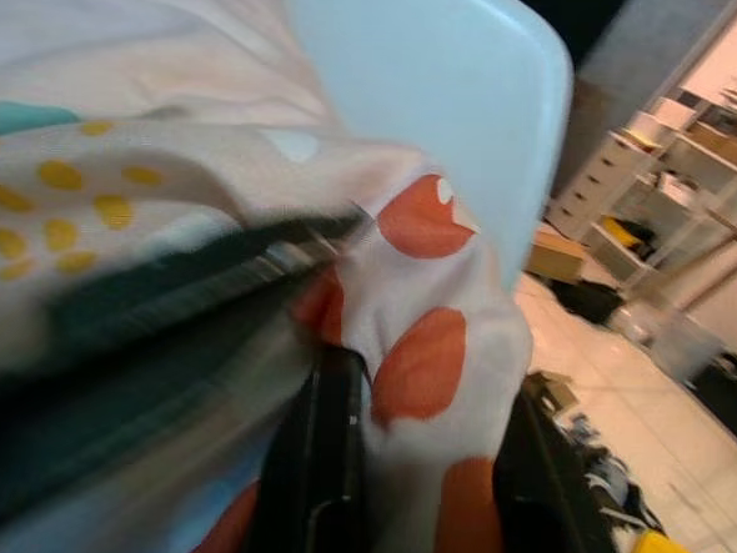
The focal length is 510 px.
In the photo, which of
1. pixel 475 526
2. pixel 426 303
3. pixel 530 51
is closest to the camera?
pixel 475 526

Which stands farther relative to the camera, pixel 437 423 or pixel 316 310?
pixel 316 310

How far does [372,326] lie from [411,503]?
0.106ft

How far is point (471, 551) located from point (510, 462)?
0.039ft

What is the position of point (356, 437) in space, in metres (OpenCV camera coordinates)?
(-0.002, 0.022, 0.070)

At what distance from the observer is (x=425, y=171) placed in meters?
0.109

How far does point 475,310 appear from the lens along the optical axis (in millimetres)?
79

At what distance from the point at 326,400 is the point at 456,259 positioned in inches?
1.33

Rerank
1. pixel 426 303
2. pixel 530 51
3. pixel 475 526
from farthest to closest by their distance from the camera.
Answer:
pixel 530 51
pixel 426 303
pixel 475 526

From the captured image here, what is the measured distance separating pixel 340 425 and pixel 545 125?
0.329 metres

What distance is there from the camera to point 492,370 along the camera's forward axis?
0.072 m

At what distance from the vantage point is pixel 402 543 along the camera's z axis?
2.56 inches

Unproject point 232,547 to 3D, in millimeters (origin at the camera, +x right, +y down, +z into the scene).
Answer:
(-19, 38, 71)

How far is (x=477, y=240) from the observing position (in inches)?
3.73

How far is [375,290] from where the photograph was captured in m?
0.094

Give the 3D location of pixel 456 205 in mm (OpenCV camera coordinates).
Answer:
(18, -15, 104)

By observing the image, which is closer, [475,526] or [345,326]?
[475,526]

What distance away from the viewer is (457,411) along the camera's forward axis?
69mm

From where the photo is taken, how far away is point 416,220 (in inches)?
3.94

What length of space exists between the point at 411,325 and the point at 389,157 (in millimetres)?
41

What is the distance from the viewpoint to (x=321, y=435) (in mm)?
70

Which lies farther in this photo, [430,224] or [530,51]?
[530,51]

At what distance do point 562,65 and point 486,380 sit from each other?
0.343 meters
